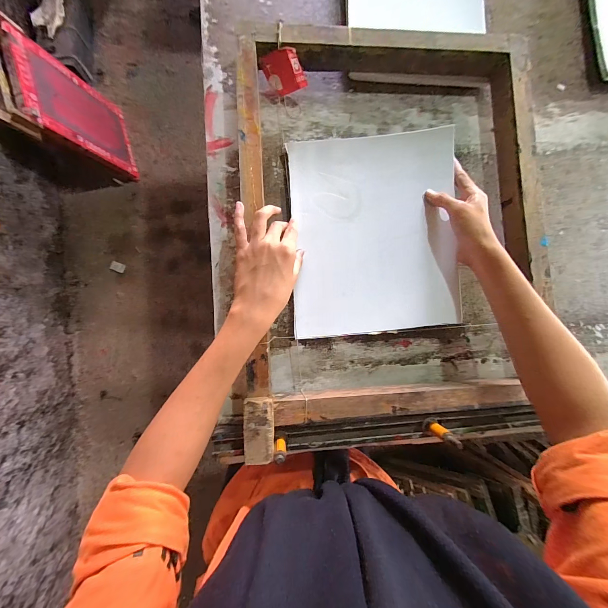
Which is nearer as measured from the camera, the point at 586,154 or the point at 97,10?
the point at 586,154

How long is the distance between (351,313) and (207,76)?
40.0 cm

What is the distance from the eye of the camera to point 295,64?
0.372 meters

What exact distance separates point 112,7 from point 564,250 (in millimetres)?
2046

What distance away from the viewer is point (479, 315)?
0.407 m

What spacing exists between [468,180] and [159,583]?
0.511m

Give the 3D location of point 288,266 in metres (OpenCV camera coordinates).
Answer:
(-0.018, -0.043, 0.309)

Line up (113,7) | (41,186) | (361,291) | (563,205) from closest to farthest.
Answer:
(361,291) < (563,205) < (41,186) < (113,7)

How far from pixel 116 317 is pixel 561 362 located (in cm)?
140.0

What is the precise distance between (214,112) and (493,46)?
0.399m

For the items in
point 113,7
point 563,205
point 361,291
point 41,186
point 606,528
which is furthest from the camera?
point 113,7

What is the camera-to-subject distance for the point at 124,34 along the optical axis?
1303 mm

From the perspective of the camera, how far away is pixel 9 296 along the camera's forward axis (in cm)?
90.6

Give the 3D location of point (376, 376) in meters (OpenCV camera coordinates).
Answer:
(0.102, 0.101, 0.386)

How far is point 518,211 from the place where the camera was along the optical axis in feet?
1.242

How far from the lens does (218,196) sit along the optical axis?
15.21 inches

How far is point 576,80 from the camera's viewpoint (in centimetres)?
44.3

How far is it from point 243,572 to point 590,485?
271 mm

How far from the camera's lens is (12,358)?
886 millimetres

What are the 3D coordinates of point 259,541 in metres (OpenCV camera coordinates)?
(-0.035, 0.183, 0.214)

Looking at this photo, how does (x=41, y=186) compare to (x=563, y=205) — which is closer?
(x=563, y=205)

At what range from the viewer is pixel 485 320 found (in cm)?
40.5
